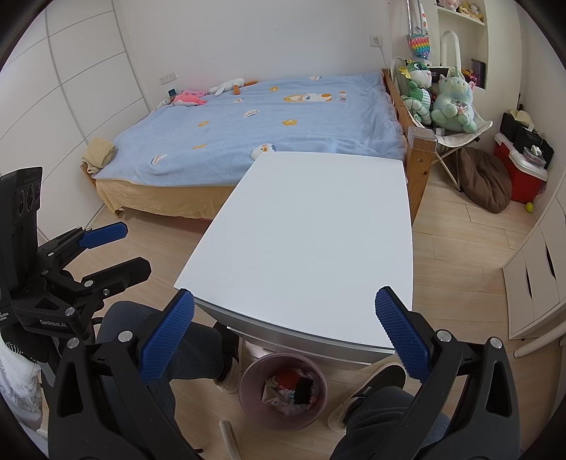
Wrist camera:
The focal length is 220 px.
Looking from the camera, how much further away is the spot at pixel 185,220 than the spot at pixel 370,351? approx. 0.926 m
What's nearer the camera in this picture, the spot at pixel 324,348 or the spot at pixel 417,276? the spot at pixel 324,348
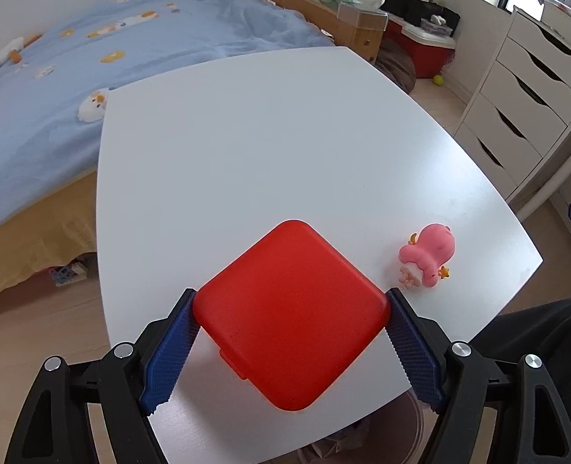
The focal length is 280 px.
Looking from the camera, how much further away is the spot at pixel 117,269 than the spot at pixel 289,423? approx. 0.036 m
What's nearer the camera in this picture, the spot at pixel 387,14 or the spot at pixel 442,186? the spot at pixel 442,186
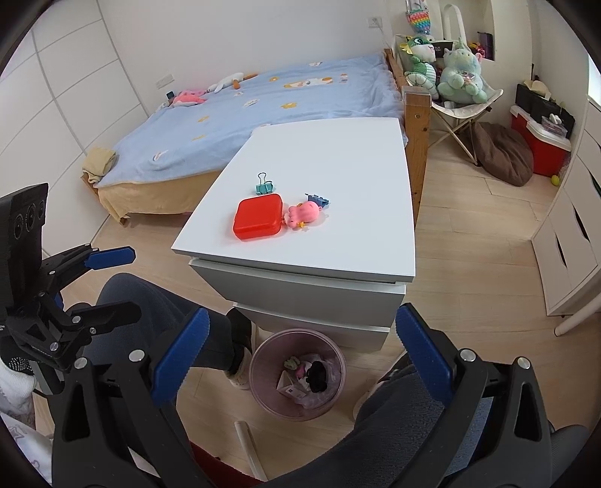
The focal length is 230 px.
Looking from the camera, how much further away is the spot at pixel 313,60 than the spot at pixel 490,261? approx. 0.580 m
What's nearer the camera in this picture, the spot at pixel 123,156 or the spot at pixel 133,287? the spot at pixel 133,287
